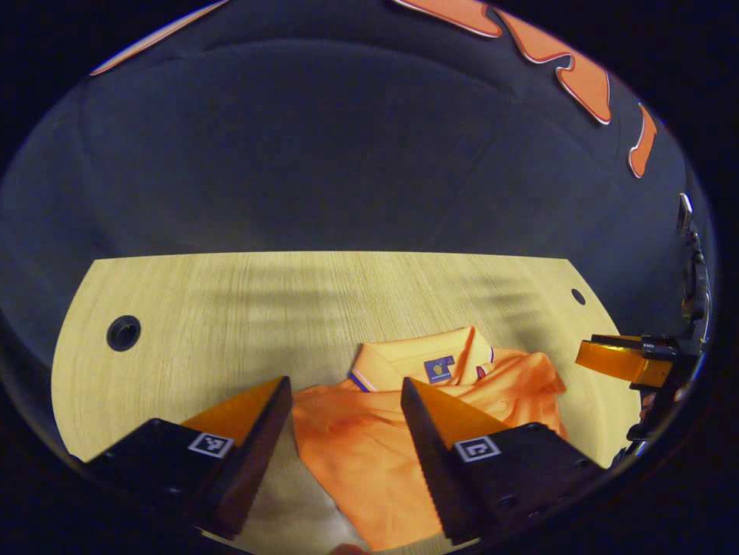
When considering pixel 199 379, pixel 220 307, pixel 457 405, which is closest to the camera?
pixel 457 405

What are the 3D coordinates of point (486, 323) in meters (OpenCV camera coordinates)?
(0.176, 0.075, 0.332)

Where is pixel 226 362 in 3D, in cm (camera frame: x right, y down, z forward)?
(-15.8, 10.8, 22.6)

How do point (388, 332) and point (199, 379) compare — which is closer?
point (199, 379)

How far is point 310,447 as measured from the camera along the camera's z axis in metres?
0.166

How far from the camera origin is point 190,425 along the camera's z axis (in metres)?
0.064

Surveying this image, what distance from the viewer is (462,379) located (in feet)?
0.805

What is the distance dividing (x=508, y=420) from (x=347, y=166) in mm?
366

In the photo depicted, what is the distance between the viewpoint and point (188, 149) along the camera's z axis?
0.498ft

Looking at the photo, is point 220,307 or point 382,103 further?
point 220,307

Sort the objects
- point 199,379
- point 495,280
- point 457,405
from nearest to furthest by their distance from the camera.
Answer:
point 457,405
point 199,379
point 495,280

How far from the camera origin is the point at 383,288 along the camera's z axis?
13.13 inches

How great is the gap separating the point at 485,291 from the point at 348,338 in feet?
0.790

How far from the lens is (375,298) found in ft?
1.057

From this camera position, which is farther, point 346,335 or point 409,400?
point 346,335

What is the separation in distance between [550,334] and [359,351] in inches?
13.24

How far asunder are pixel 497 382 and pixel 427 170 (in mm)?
284

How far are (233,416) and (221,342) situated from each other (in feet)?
0.635

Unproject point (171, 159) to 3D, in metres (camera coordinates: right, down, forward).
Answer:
(-0.187, -0.134, 0.153)

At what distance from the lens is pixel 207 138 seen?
0.151 meters

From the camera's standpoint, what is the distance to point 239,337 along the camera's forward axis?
25.2 centimetres

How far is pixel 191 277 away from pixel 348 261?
225 mm

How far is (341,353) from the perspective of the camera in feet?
0.882
